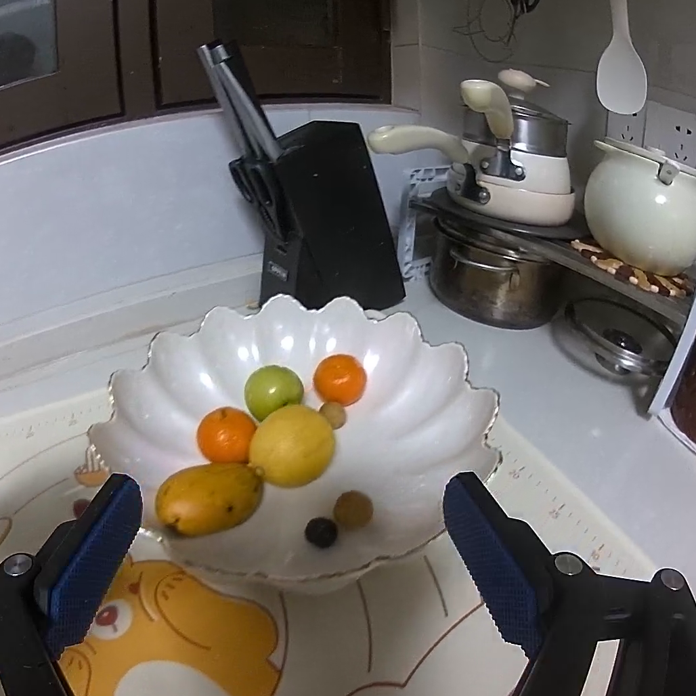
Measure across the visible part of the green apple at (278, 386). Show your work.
Real span ≈ 4.6 cm
Edges: (245, 402), (298, 377)
Apparent span = √((298 − 245)² + (402 − 377)²) = 59 px
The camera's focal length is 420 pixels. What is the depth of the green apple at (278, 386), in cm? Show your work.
Depth = focal length × real span ÷ apparent span = 420 × 4.6 ÷ 59 = 32.7 cm
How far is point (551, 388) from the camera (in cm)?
38.4
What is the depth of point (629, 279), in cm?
30.6
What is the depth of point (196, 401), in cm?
36.2
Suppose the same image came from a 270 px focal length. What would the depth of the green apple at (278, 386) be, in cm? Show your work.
Depth = focal length × real span ÷ apparent span = 270 × 4.6 ÷ 59 = 21.1 cm
